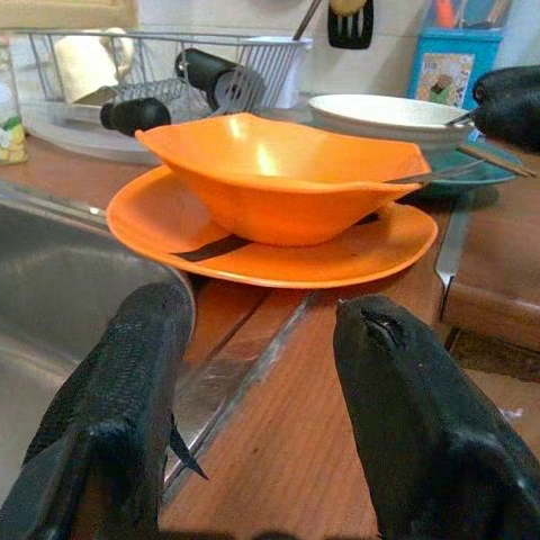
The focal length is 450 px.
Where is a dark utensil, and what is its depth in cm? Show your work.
Pixel: (349, 30)
Edges: (327, 24), (372, 24)
Span in pixels = 372 − 327 = 45 px
Real span ≈ 7.3 cm
Depth = focal length × real span ÷ span in pixels = 450 × 7.3 ÷ 45 = 73.0 cm
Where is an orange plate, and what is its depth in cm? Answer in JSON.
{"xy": [156, 216], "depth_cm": 30.8}
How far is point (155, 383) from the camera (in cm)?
6.8
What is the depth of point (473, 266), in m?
0.316
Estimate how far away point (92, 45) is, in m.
0.548
